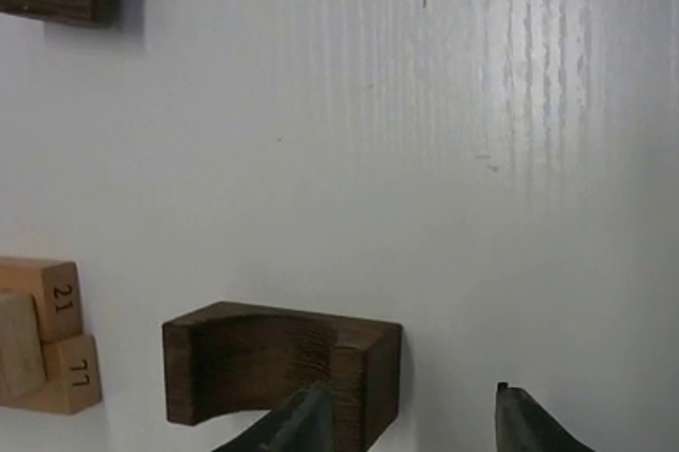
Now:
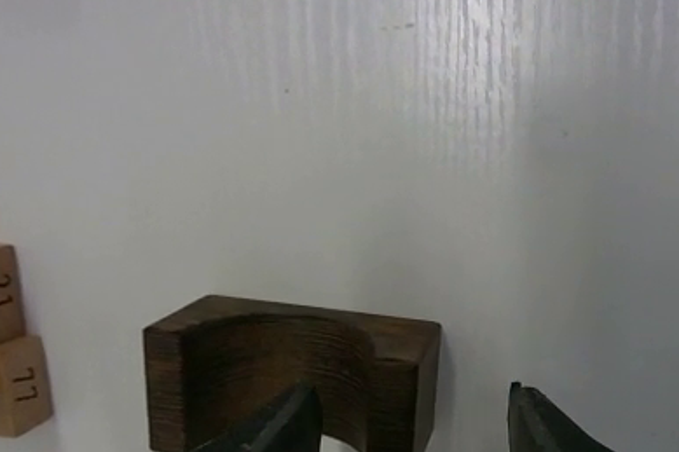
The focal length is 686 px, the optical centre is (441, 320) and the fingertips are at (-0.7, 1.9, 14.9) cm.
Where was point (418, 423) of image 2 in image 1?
[371, 400]
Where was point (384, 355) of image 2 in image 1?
[342, 344]
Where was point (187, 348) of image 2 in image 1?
[195, 339]
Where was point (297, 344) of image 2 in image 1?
[286, 340]
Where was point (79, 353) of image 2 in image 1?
[121, 348]
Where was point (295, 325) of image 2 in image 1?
[284, 324]
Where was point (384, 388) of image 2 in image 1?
[341, 371]
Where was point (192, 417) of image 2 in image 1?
[199, 394]
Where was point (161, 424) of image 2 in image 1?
[174, 400]
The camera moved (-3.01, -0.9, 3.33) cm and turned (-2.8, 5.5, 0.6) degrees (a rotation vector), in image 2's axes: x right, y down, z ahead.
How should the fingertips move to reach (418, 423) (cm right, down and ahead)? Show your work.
Match in image 1: (371, 400)
Lens distortion: small
Without the rotation = (371, 400) rotated by (2.8, -5.5, -0.6) degrees = (305, 368)
Disparity in x = 305 − 418 = -113 px
Pixels from centre = 305 − 441 = -136 px
Depth = (focal length × move right − pixels from centre × move ahead) ÷ disparity = (686 × (-3.01) − (-136) × 3.33) ÷ (-113) = (-2064.86 − (-452.88)) ÷ (-113) = -1611.98 ÷ (-113) = 14.3 cm
Right of the camera = (x − centre x) × depth ÷ focal length = (418 − 441) × 14.3 ÷ 686 = -0.5 cm
Down from the camera = (y − centre y) × depth ÷ focal length = (423 − 320) × 14.3 ÷ 686 = 2.1 cm
Offset = (right, down, depth) − fingertips = (-0.5, 2.1, 14.3) − (-0.7, 1.9, 14.9) = (0.2, 0.2, -0.6) cm
If I closed now, would that point be between the fingertips? yes
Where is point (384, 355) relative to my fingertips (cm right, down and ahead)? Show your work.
Match in image 1: (342, 344)
Lens distortion: small
Without the rotation = (342, 344) rotated by (2.8, -5.5, -0.6) degrees = (274, 312)
Disparity in x = 274 − 384 = -110 px
Pixels from centre = 274 − 441 = -167 px
Depth = (focal length × move right − pixels from centre × move ahead) ÷ disparity = (686 × (-3.01) − (-167) × 3.33) ÷ (-110) = (-2064.86 − (-556.11)) ÷ (-110) = -1508.75 ÷ (-110) = 13.7 cm
Right of the camera = (x − centre x) × depth ÷ focal length = (384 − 441) × 13.7 ÷ 686 = -1.1 cm
Down from the camera = (y − centre y) × depth ÷ focal length = (355 − 320) × 13.7 ÷ 686 = 0.7 cm
Offset = (right, down, depth) − fingertips = (-1.1, 0.7, 13.7) − (-0.7, 1.9, 14.9) = (-0.4, -1.2, -1.2) cm
If I closed now, would that point be between the fingertips? maybe
